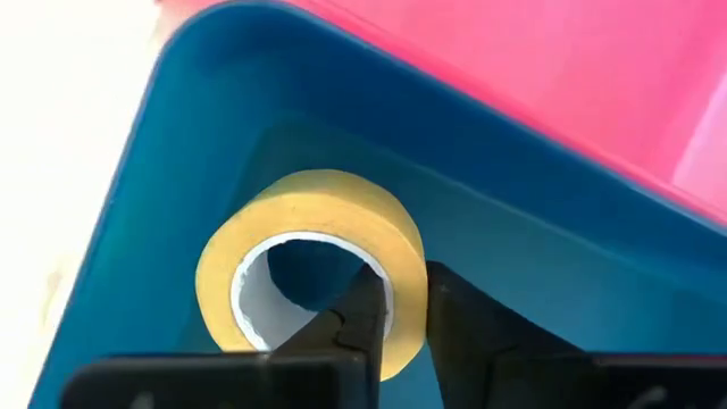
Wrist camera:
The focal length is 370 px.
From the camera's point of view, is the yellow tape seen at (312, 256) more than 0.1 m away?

Yes

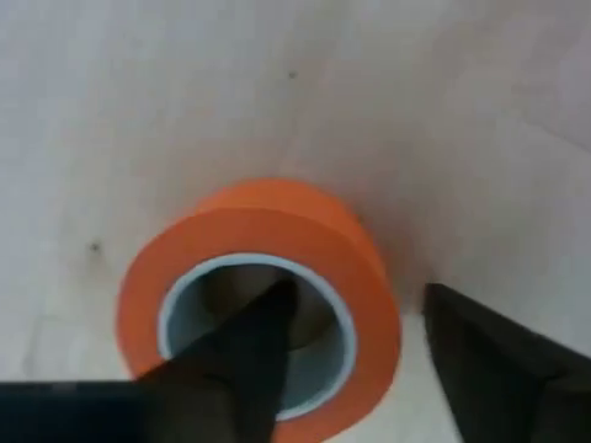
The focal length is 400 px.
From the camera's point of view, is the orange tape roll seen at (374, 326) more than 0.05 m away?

Yes

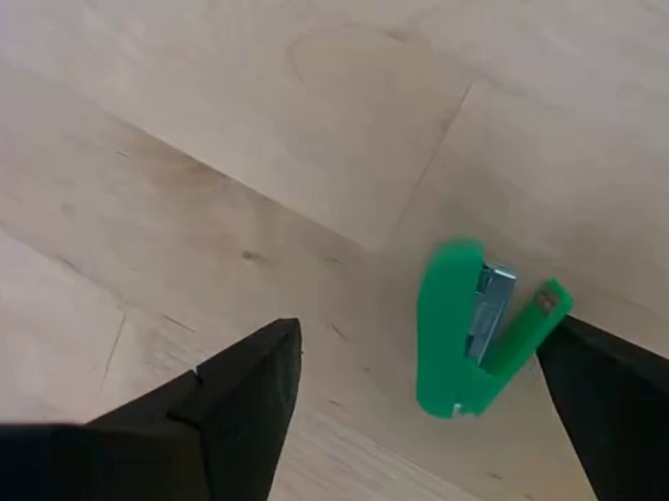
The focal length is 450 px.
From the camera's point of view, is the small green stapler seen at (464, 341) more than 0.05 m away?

Yes

